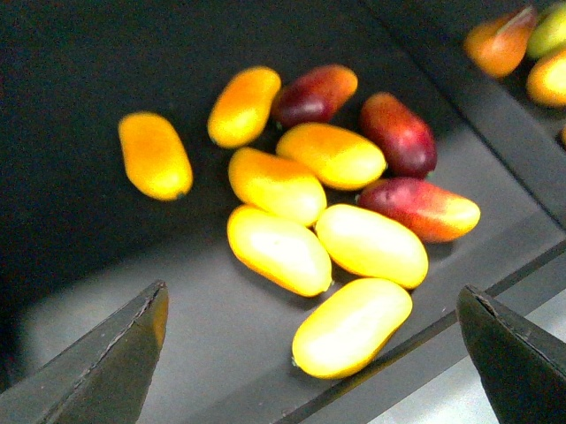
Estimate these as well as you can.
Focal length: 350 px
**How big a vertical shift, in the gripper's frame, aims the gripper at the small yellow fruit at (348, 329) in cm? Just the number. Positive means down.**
16

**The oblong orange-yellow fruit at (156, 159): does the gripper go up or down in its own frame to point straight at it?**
down

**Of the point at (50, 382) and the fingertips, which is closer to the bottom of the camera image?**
The point at (50, 382)

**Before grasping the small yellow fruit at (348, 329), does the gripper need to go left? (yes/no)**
No

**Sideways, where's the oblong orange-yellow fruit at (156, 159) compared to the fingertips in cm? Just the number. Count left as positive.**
14

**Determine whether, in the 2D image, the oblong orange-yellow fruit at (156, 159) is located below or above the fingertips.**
Above

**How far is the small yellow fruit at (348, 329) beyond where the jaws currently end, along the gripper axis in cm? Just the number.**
13

